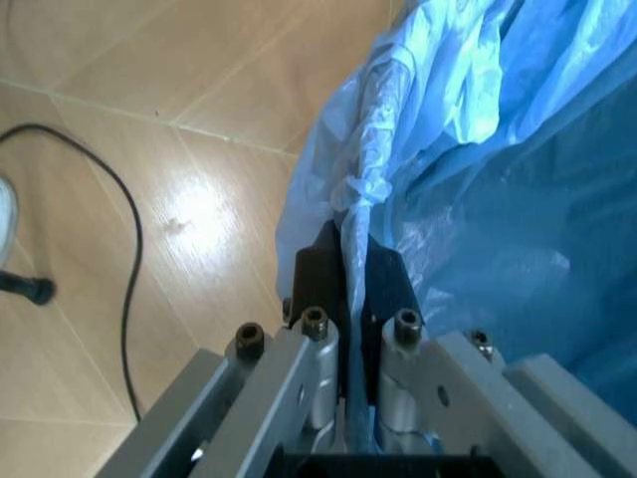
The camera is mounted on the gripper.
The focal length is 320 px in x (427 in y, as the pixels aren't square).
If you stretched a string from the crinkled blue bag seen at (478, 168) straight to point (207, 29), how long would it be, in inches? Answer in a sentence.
As the crow flies, the crinkled blue bag seen at (478, 168) to point (207, 29) is 21.9 inches.

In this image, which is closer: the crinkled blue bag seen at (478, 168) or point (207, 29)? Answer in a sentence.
Weighing the crinkled blue bag seen at (478, 168) against point (207, 29) for camera distance, the nearer is the crinkled blue bag seen at (478, 168).

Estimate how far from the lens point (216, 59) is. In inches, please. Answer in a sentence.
From where the picture was taken, point (216, 59) is about 23.6 inches away.

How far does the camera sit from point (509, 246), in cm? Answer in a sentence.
In this image, the depth of point (509, 246) is roughly 22.6 centimetres.

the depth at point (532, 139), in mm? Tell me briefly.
Point (532, 139) appears at a camera distance of 202 millimetres.

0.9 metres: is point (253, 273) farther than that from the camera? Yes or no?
No.

